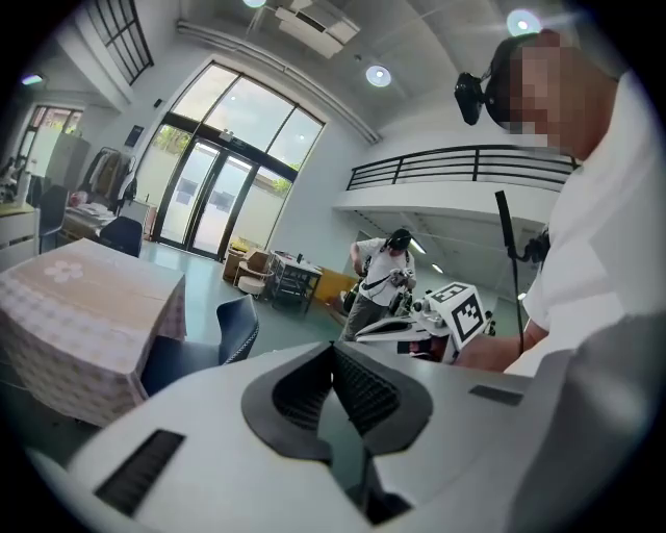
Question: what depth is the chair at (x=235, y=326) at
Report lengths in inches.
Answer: 24 in

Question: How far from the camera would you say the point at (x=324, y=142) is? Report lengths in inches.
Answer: 138 in

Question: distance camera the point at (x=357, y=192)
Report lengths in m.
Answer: 3.48 m

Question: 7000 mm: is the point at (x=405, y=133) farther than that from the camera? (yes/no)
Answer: No

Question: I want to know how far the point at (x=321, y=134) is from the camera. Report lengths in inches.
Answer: 134 in

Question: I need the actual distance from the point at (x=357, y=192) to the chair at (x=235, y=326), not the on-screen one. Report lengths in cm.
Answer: 365 cm

